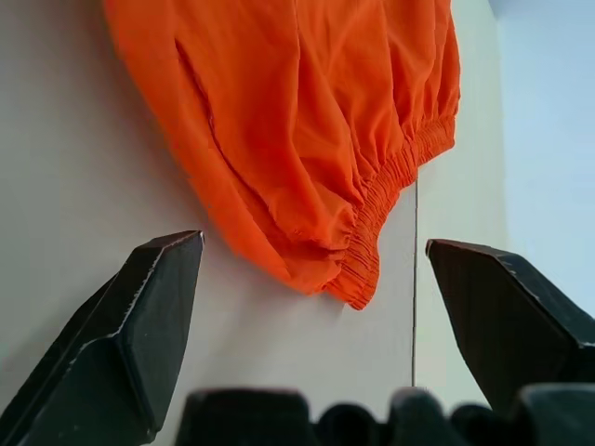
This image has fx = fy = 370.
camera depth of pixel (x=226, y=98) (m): 0.125
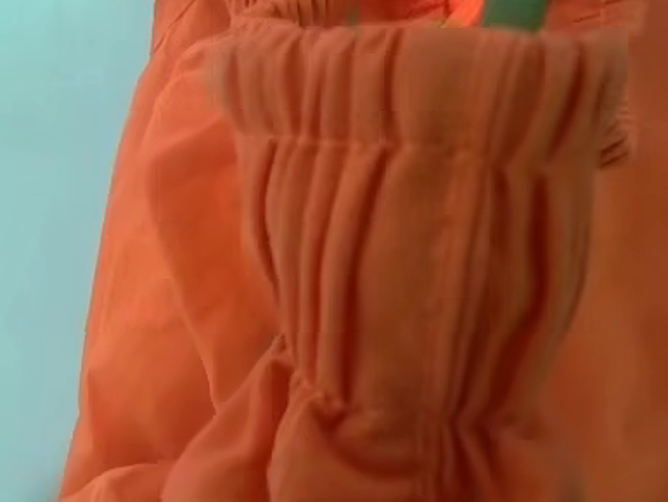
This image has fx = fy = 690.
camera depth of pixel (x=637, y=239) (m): 0.144
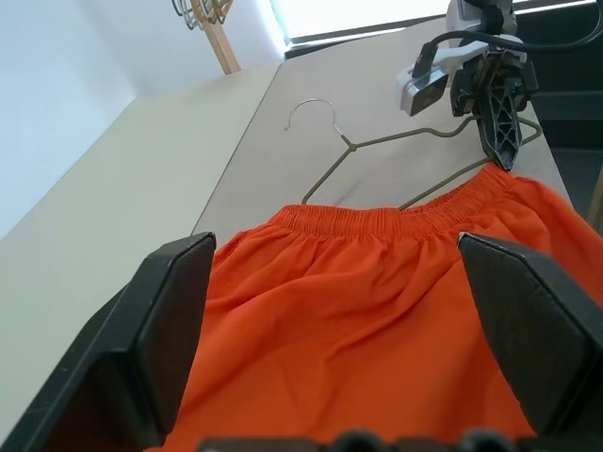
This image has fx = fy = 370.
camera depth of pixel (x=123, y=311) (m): 0.065
